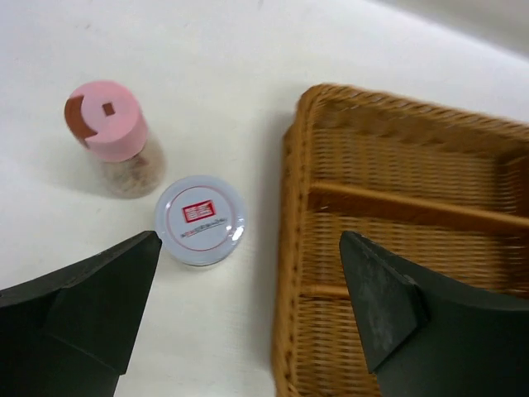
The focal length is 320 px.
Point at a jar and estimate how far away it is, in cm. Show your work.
Position in the image: (103, 116)
Opposite edges: (92, 154), (145, 120)
Apparent size = √((145 − 92)² + (154 − 120)²) = 63 px
Physical size ≈ 4.2 cm
Depth = focal length × physical size ÷ apparent size = 320 × 4.2 ÷ 63 = 21.3 cm
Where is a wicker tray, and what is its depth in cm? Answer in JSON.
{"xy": [426, 178], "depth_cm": 36.0}
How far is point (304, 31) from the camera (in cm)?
38.9
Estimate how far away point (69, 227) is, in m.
0.29
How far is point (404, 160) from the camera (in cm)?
36.0
